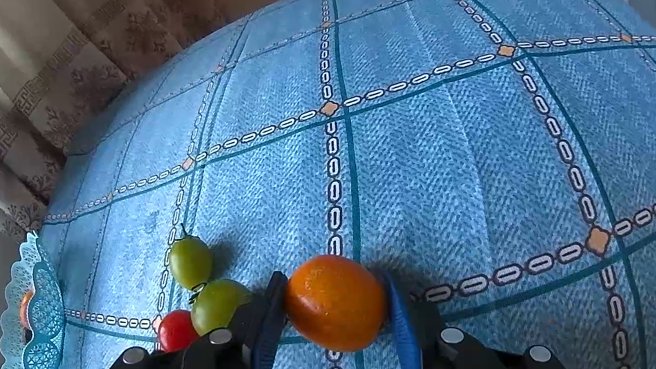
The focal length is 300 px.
Q1. Excluding the object nearer the right edge of the view, which one remains, the orange seen at (334, 302) or the red tomato seen at (177, 333)?
A: the orange
B: the red tomato
A1. B

Q2. From the camera's view, a person staring at the orange seen at (334, 302) hears 'look at the red tomato seen at (177, 333)'. Which way do they turn, left or right?
A: left
B: right
A2. A

